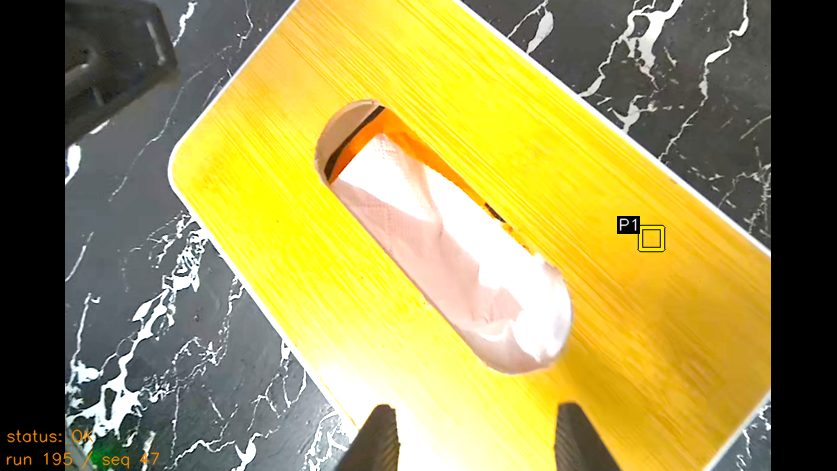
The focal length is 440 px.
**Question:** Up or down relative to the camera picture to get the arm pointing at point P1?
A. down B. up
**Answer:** B

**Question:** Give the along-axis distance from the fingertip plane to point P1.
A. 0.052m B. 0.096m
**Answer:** A

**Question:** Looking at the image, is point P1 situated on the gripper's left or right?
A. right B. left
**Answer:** A

